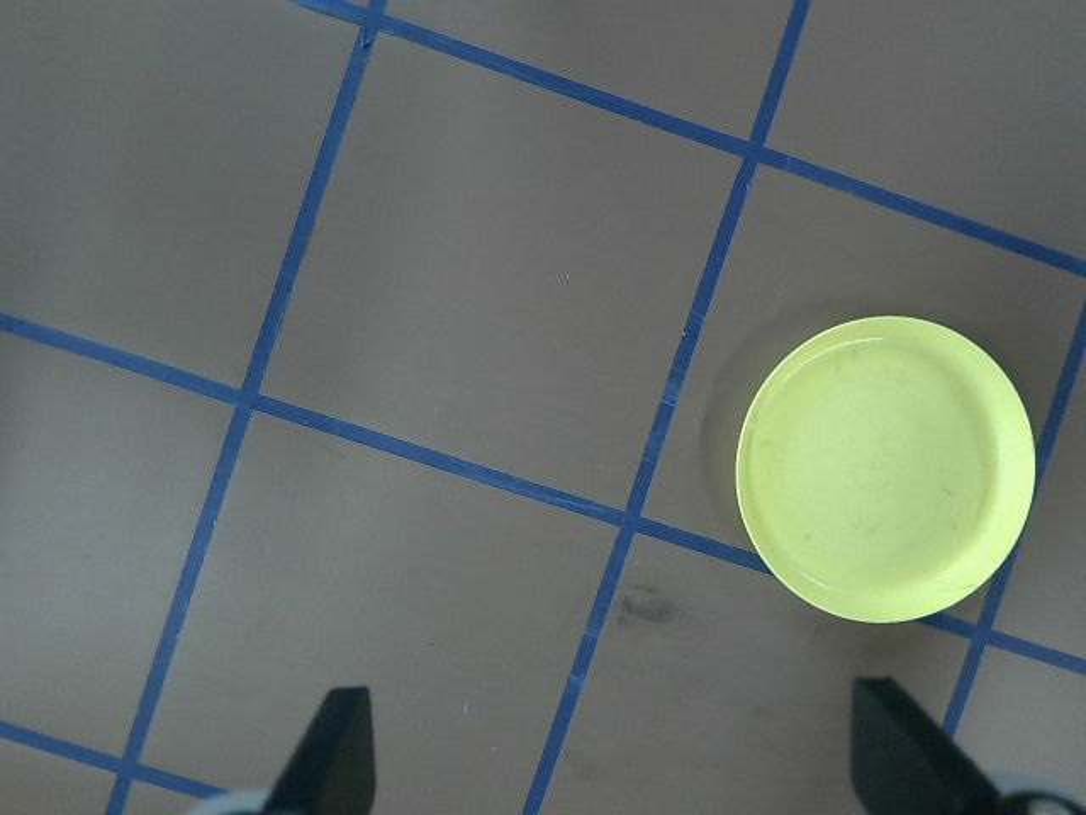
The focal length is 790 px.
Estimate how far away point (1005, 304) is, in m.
0.487
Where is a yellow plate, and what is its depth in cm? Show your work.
Position in the image: (884, 462)
Endpoints: (885, 316), (885, 620)
Span in the image = 620 − 316 = 304 px
Actual span ≈ 18.5 cm
Distance from the camera = focal length × actual span / span in the image = 790 × 18.5 / 304 = 48.1 cm
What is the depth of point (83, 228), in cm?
46.2
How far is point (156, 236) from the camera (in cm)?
46.4
